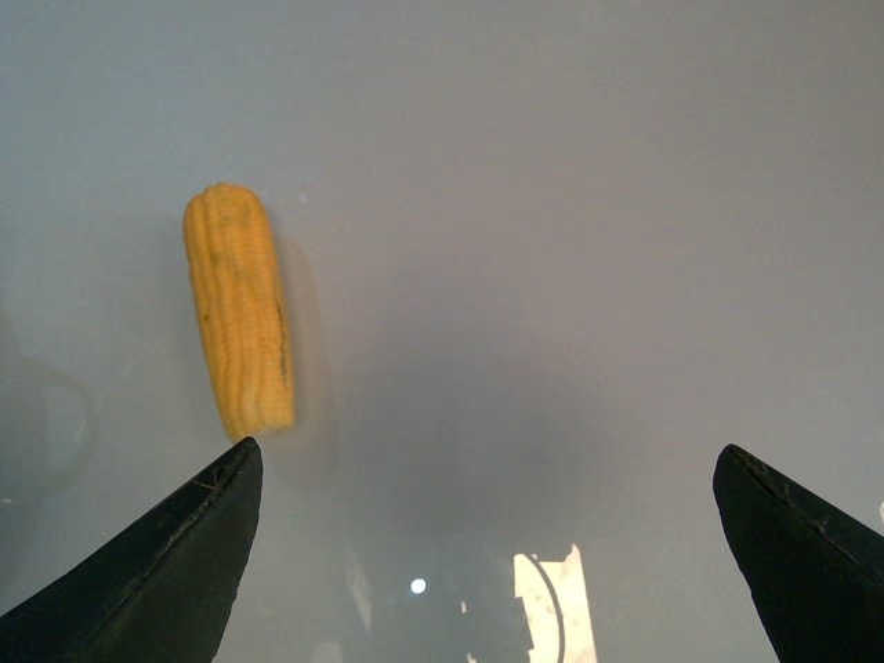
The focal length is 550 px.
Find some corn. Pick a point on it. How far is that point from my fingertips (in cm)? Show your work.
Where the fingertips would meet: at (485, 461), depth ≈ 10.0 cm
Corn: at (228, 238), depth ≈ 28.8 cm
Ahead = object depth - fingertip depth = 28.8 - 10.0 = 18.8 cm
Right of the fingertips ≈ -12.0 cm
Down from the fingertips ≈ -7.5 cm
Total distance = √(ahead² + right² + down²) = √(18.8² + (-12.0)² + (-7.5)²) = 23.5 cm
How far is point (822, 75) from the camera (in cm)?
40.3
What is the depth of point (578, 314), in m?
0.357
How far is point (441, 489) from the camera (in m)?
0.329
